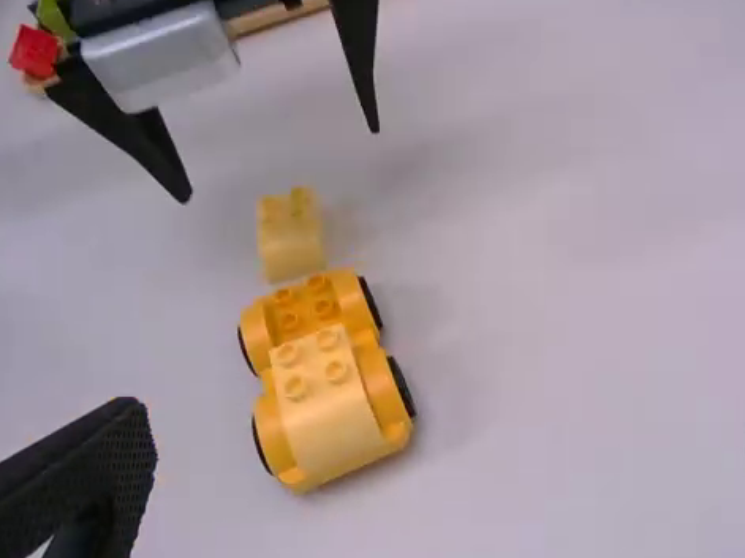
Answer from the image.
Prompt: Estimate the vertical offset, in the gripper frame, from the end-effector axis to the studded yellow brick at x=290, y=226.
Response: Down 8.3 cm

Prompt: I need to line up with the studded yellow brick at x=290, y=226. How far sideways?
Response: Left 8.3 cm

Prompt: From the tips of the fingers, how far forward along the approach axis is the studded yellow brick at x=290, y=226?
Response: 21.9 cm

